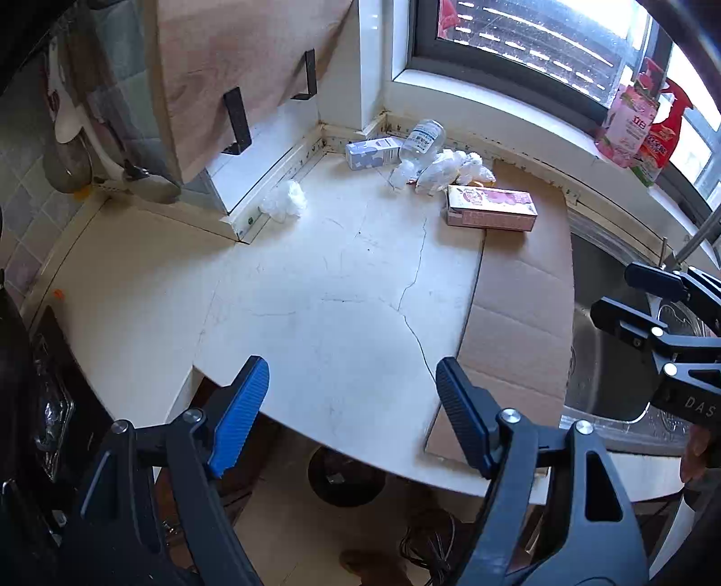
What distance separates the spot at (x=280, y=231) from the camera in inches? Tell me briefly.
The range from the camera to the spot at (x=280, y=231) is 15.5 inches.
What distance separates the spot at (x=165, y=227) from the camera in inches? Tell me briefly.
The range from the camera to the spot at (x=165, y=227) is 16.3 inches.
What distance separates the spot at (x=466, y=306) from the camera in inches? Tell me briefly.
The range from the camera to the spot at (x=466, y=306) is 12.9 inches.
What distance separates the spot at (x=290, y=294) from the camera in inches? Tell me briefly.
The range from the camera to the spot at (x=290, y=294) is 13.6 inches.
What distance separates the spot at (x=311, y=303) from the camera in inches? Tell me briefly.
The range from the camera to the spot at (x=311, y=303) is 13.3 inches.
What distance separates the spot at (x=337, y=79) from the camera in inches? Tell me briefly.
The range from the camera to the spot at (x=337, y=79) is 14.3 inches.
